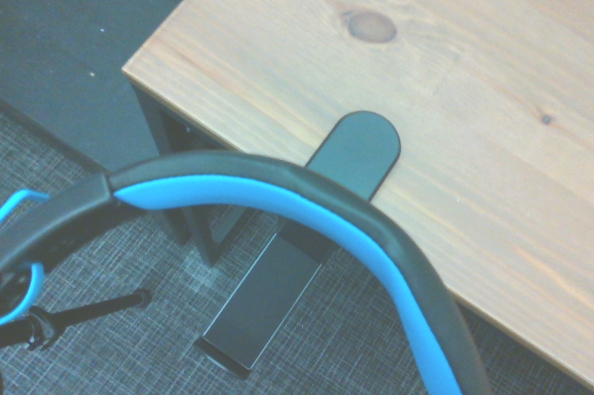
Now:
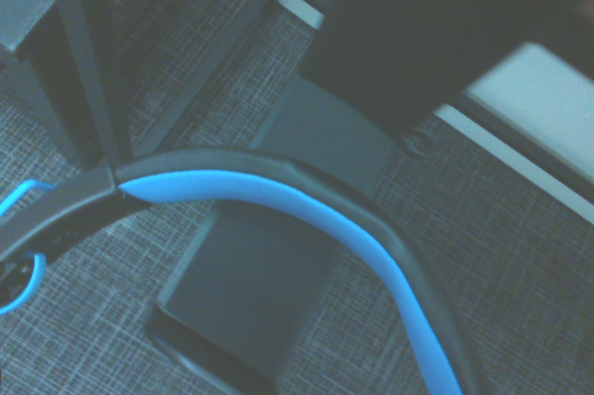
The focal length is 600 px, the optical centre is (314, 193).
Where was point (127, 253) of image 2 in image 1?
[208, 306]
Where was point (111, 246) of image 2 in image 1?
[196, 301]
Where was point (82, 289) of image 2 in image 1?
[174, 333]
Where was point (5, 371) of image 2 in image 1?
[115, 394]
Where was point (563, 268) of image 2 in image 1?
hidden
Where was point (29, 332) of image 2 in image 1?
[133, 365]
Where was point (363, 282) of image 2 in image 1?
[392, 333]
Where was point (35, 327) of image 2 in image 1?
[138, 361]
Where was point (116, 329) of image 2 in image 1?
[197, 365]
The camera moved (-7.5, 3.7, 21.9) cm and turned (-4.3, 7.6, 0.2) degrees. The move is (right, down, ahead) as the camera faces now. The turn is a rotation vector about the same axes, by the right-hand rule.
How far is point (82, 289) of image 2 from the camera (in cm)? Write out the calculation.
Match in image 1: (174, 333)
Lens distortion: small
Corrected for the turn = (174, 333) rotated by (4.3, -7.6, -0.2) degrees = (90, 292)
Shift in x = 90 − 82 = 8 px, too small to triangulate
Depth ≈ 79.1 cm
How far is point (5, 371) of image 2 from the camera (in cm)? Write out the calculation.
Match in image 1: (115, 394)
Lens distortion: small
Corrected for the turn = (115, 394) rotated by (4.3, -7.6, -0.2) degrees = (28, 355)
Shift in x = 28 − 5 = 23 px
Pixels from centre = 28 − 314 = -286 px
Depth = (focal length × move right − pixels from centre × move ahead) ÷ shift = (600 × (-7.5) − (-286) × 21.9) ÷ 23 = (-4500 − (-6263.4)) ÷ 23 = 1763.4 ÷ 23 = 76.7 cm
